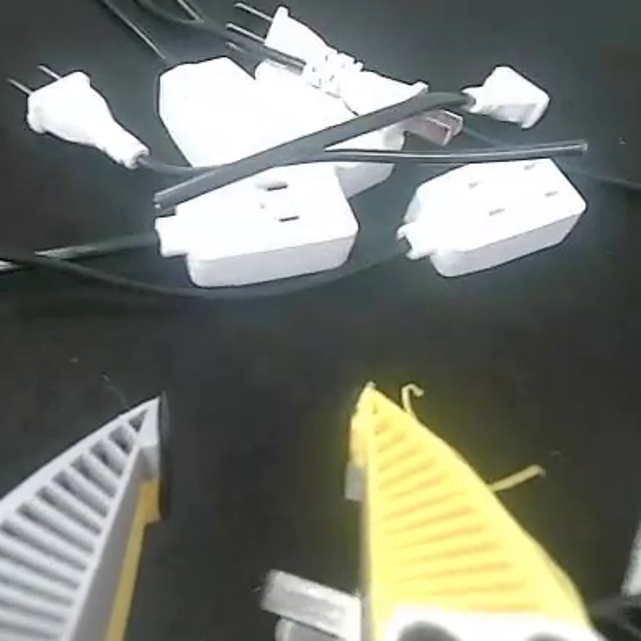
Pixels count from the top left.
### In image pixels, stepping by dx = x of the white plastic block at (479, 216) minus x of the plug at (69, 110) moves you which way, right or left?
Right.

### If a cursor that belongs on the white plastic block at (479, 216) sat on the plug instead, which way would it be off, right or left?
Left.

